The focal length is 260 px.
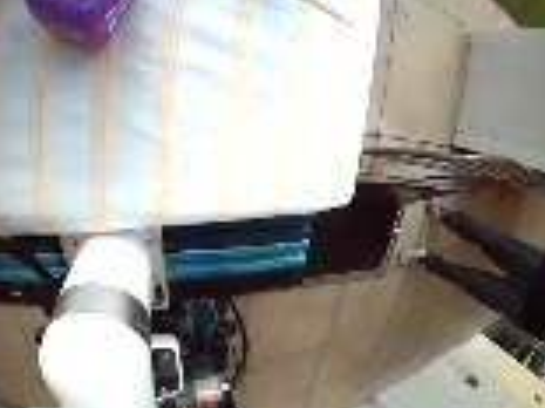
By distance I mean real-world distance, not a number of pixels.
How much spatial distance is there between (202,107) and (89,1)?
138mm

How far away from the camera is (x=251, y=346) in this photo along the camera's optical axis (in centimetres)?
146.3

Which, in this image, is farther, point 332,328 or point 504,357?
point 504,357

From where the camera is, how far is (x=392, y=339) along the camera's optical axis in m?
2.06

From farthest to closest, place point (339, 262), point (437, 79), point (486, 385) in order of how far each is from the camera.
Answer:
1. point (486, 385)
2. point (437, 79)
3. point (339, 262)

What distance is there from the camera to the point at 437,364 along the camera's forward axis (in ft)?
9.35

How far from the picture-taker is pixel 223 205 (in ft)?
0.95

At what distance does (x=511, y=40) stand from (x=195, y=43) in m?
1.78

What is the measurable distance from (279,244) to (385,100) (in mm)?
1097

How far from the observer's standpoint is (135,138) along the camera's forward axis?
234 millimetres

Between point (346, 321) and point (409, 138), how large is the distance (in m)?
1.25

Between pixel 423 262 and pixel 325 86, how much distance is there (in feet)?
6.19

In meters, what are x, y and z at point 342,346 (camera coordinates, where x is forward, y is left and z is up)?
(1.807, -0.498, -1.066)

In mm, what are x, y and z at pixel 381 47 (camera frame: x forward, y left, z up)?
(1064, -515, 745)

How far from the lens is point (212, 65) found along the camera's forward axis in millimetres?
232

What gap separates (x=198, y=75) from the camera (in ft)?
0.76

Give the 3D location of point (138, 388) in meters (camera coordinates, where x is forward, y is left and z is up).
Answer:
(0.153, 0.094, -0.129)

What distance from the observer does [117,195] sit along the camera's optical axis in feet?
0.81

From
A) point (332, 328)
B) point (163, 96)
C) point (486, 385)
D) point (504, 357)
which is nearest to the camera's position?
point (163, 96)

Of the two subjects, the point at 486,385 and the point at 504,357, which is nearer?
the point at 486,385

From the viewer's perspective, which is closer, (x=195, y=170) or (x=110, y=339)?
(x=110, y=339)

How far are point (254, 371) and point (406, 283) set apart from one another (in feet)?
4.01

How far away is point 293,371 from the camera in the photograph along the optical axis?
1.71 metres
